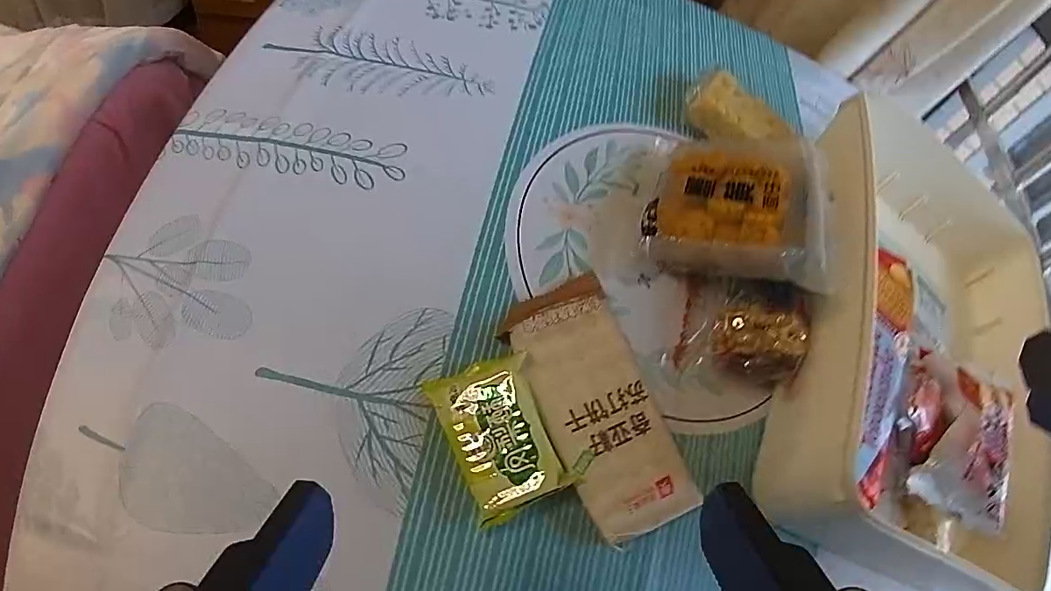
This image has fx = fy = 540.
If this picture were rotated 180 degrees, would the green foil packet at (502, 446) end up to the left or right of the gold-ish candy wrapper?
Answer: right
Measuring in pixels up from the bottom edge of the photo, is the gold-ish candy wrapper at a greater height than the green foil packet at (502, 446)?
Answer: yes
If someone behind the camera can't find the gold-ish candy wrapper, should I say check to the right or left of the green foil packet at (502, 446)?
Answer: right
